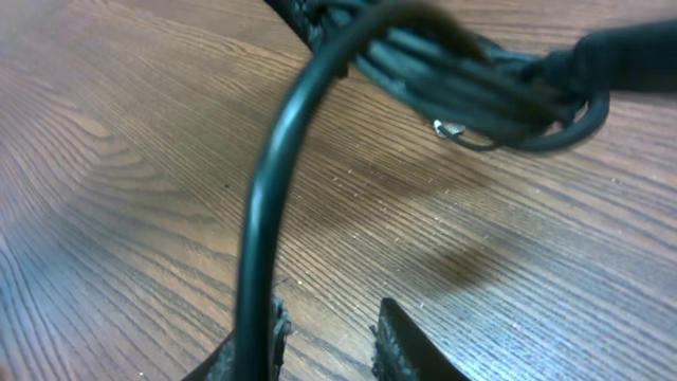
Compute the depth of the point at (x=205, y=329) in camera coordinates. (Unit: mm) 196
Can you tell if the point at (x=556, y=39) is closer to the camera than the point at (x=331, y=326)? No
how far is it the point at (x=205, y=329) to the point at (x=246, y=93)
(Unit: mm) 206
Which sits closer to the camera, the point at (x=346, y=351) or the point at (x=246, y=93), in this frame? point at (x=346, y=351)
